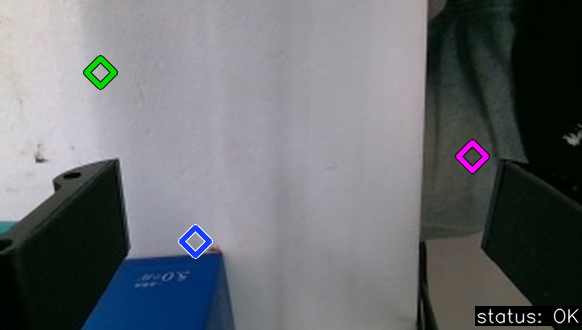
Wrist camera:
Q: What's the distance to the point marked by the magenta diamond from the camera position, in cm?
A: about 39.1 cm
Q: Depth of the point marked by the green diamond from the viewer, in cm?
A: about 25.3 cm
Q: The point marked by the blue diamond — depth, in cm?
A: about 29.0 cm
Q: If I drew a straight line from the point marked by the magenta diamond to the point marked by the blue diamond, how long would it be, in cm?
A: about 26.7 cm
